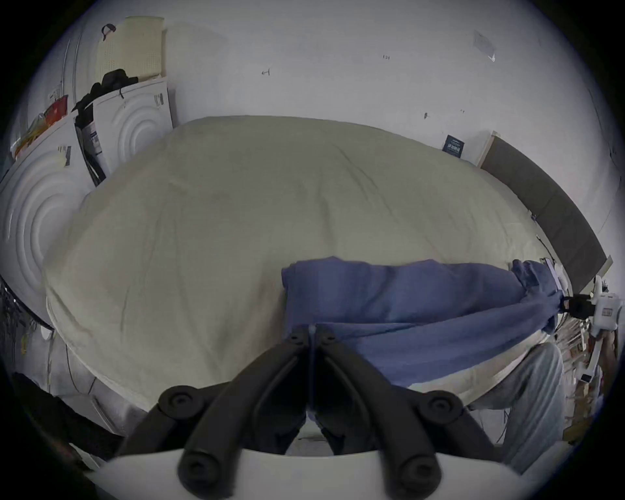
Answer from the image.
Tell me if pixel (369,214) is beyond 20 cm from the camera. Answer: yes
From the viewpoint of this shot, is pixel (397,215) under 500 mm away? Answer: yes
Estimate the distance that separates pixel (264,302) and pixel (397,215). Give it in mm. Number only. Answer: 258
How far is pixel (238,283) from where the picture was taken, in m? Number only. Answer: 0.20
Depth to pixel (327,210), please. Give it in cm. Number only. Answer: 28
